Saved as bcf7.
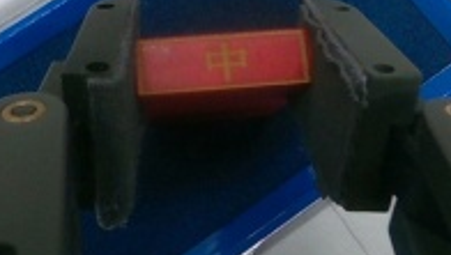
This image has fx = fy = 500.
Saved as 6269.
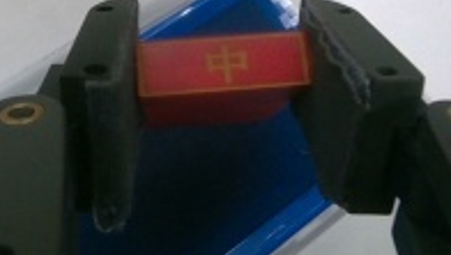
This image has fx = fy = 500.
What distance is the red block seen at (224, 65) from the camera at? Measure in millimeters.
98
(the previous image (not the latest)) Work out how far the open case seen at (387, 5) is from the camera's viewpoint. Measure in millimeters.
136
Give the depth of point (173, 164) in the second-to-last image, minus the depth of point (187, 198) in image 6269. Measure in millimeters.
-30
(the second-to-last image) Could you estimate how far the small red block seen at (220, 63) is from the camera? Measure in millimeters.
92
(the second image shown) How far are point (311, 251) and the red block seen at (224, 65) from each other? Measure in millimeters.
95
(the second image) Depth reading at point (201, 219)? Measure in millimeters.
156
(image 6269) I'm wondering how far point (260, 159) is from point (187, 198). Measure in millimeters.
27
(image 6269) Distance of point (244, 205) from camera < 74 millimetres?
No
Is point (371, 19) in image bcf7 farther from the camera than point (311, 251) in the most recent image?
No
